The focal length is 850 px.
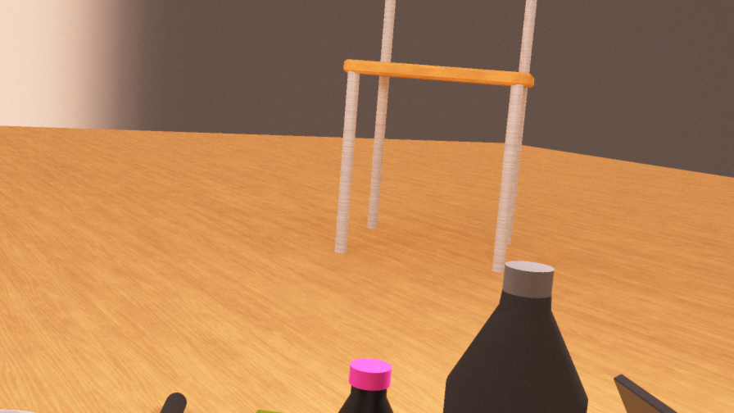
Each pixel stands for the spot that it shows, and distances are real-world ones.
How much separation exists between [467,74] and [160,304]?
2.844 ft

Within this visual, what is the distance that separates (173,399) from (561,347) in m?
0.617

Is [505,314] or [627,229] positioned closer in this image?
[505,314]

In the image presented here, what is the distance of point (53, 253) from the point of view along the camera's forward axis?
70.70 inches

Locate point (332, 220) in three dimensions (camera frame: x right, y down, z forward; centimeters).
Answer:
(-10.2, 4.2, 248.4)

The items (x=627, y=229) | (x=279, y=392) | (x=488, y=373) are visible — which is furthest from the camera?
(x=627, y=229)

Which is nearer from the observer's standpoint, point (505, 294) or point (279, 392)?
point (505, 294)

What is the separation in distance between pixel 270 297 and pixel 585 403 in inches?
44.21

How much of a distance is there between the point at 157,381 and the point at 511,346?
2.407 feet

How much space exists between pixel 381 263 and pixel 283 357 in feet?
2.381

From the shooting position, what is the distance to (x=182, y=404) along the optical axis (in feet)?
3.284

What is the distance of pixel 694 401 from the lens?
47.60 inches

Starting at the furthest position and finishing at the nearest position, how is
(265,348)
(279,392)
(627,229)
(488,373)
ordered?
(627,229)
(265,348)
(279,392)
(488,373)

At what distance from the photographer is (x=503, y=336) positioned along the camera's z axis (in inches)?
19.91

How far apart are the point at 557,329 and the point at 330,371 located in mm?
734

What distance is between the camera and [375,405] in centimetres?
59.4

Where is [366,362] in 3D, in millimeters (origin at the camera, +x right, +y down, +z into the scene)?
(0, 112, 609)

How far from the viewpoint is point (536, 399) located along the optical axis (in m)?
0.490

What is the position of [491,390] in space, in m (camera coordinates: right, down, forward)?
(0.073, 0.108, 0.496)

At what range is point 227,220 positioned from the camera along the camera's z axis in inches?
92.40

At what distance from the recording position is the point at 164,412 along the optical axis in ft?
3.154

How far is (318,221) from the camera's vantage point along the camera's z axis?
2.451 metres
